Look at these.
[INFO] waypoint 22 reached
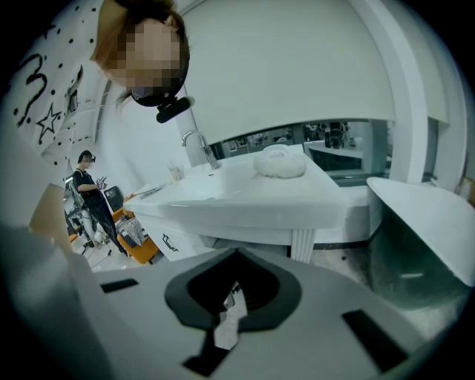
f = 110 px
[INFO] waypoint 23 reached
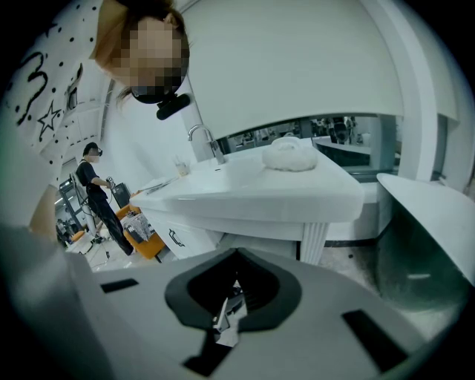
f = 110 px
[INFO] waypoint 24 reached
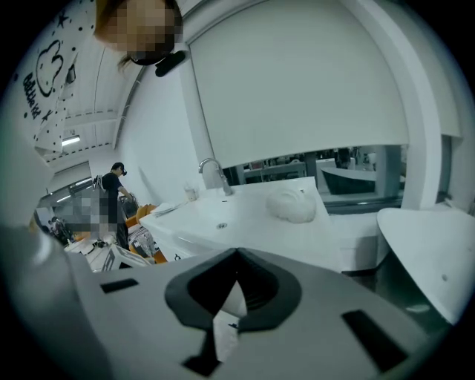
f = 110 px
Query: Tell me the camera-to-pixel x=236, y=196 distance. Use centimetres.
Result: Roughly 67.0 cm.
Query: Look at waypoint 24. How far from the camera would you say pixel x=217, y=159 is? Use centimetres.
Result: Roughly 95.7 cm.
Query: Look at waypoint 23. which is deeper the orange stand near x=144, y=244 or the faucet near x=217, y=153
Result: The orange stand.
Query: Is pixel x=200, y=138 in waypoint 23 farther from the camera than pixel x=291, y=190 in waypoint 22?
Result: Yes.
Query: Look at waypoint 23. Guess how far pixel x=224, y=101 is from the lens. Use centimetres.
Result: Roughly 67.6 cm.
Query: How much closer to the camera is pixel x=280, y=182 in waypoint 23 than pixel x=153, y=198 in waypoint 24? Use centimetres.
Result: 137.8 cm.
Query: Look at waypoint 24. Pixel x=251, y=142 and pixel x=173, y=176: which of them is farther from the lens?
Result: Pixel x=173, y=176.
